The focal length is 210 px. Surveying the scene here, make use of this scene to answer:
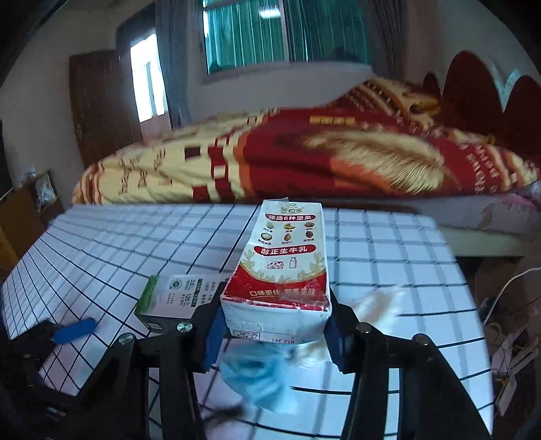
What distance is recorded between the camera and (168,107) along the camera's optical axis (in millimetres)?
1569

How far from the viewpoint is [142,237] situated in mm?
334

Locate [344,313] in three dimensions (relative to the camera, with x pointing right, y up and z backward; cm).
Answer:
(3.3, -3.6, -8.6)

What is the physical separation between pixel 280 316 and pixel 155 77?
10.781 feet

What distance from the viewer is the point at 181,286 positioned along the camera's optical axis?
7.18 inches

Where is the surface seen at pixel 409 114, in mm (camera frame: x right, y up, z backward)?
(735, 637, -797)

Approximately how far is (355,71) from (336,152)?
1626 millimetres

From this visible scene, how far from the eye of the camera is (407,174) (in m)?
0.324

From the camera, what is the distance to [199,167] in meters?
0.416

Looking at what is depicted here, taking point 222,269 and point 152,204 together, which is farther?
point 152,204

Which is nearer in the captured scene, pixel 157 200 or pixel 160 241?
pixel 160 241

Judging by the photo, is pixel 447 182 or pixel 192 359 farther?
pixel 447 182

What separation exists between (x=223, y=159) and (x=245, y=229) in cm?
18.4

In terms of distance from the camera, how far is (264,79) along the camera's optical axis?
1.467 metres

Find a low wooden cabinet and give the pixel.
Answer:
(20, 217)

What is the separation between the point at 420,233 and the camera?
25.8 centimetres

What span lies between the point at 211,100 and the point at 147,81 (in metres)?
1.501

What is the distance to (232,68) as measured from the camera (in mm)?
1474
